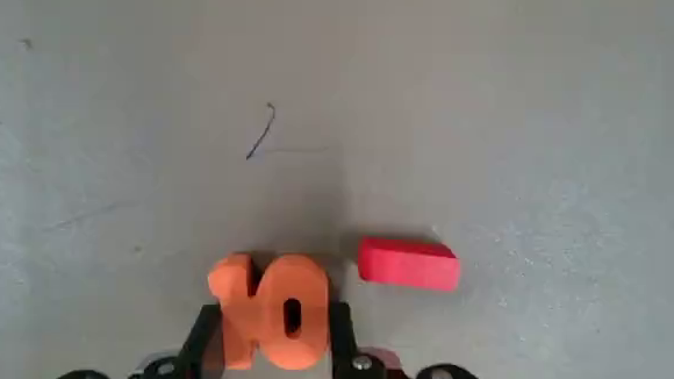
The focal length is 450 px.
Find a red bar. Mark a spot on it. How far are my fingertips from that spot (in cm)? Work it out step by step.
Where the fingertips would meet: at (279, 324), depth ≈ 15.6 cm
Red bar: at (408, 264), depth ≈ 14.4 cm
Forward = object depth - fingertip depth = 14.4 - 15.6 = -1.2 cm
Right of the fingertips ≈ 4.2 cm
Down from the fingertips ≈ -2.4 cm
Distance = √(forward² + right² + down²) = √((-1.2)² + 4.2² + (-2.4)²) = 5.0 cm
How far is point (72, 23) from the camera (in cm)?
15.0
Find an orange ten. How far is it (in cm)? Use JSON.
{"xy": [275, 313], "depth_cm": 14.8}
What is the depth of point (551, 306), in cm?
15.4
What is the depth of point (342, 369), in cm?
10.8
